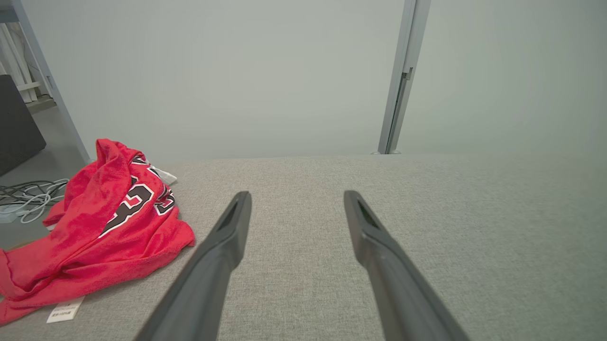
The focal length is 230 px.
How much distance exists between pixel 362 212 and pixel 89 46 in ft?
2.771

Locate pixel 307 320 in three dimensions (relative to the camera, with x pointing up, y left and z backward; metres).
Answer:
(-0.119, -0.003, -0.199)

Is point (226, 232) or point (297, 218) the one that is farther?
point (297, 218)

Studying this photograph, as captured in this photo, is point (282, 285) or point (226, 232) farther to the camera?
point (282, 285)

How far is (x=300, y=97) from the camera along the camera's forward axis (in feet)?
2.256

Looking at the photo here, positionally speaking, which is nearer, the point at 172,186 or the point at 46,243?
the point at 46,243

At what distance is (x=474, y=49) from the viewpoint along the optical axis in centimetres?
64.1

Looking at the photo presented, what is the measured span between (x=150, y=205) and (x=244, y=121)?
1.630ft

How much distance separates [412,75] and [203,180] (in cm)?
65.0

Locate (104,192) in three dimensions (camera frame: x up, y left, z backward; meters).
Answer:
(-0.012, 0.246, -0.278)

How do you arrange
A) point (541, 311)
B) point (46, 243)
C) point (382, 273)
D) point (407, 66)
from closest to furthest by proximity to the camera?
1. point (382, 273)
2. point (541, 311)
3. point (46, 243)
4. point (407, 66)

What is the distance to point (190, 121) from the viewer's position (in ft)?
2.307

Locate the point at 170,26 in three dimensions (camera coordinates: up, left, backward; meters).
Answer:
(0.399, 0.340, -0.570)

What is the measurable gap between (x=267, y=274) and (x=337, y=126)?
23.44 inches

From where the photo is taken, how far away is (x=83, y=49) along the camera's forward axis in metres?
0.575

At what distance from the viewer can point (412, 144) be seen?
79.9 cm

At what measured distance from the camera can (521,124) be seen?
77.0 cm

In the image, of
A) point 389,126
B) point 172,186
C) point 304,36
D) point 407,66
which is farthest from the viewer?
point 389,126

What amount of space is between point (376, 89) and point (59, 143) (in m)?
1.978

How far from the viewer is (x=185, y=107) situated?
68.1 cm

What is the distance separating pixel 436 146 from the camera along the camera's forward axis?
0.806 meters

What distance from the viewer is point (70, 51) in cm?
57.5

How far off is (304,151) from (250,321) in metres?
0.627
